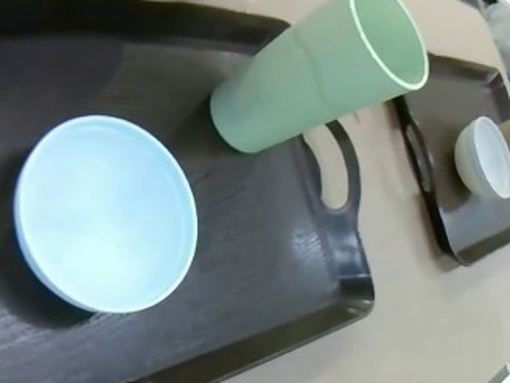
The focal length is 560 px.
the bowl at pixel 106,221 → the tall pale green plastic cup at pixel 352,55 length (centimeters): 18
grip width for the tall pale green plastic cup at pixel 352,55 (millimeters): 71
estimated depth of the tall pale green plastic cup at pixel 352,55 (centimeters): 34
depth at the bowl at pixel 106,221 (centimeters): 32
